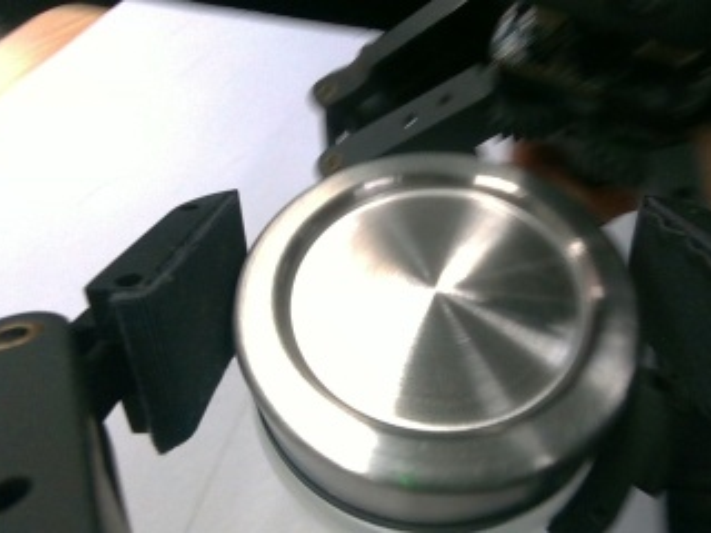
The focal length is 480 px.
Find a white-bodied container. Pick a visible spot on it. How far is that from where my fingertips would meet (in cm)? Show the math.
Where the fingertips would meet: pixel (430, 245), depth ≈ 10.8 cm
White-bodied container: pixel (305, 476), depth ≈ 8.6 cm
Ahead = object depth - fingertip depth = 8.6 - 10.8 = -2.2 cm
Right of the fingertips ≈ -2.3 cm
Down from the fingertips ≈ 4.2 cm
Distance = sqrt(ahead^2 + right^2 + down^2) = sqrt((-2.2)^2 + (-2.3)^2 + 4.2^2) = 5.3 cm
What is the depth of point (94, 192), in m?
0.338
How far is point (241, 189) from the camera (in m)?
0.341
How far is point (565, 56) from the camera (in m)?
0.110
